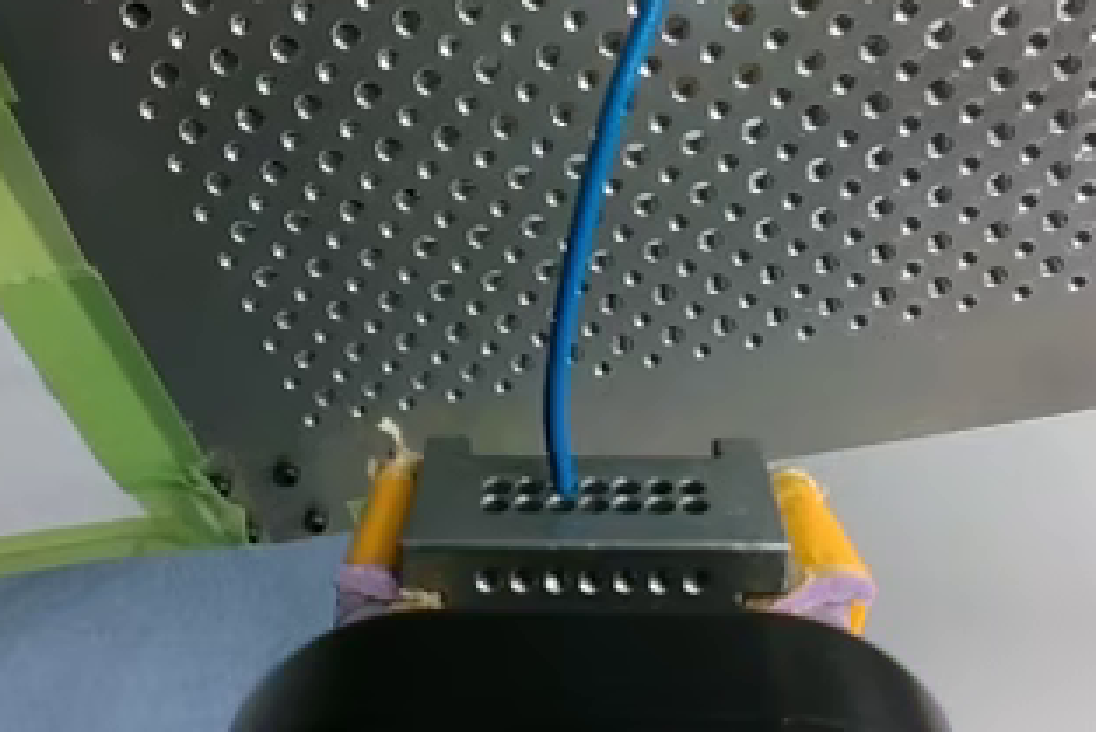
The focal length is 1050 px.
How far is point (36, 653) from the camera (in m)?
0.59
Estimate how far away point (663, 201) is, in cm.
36.7
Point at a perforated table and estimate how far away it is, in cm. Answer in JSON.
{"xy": [922, 155], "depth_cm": 35.8}
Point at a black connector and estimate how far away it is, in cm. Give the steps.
Pixel: (593, 544)
Edges: (404, 522), (783, 527)
Size in pixels = √((783 - 404)² + (527 - 522)²) = 379 px
Actual size ≈ 4.0 cm
Depth = focal length × actual size / size in pixels = 1050 × 4.0 / 379 = 11.1 cm
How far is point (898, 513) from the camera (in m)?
0.48
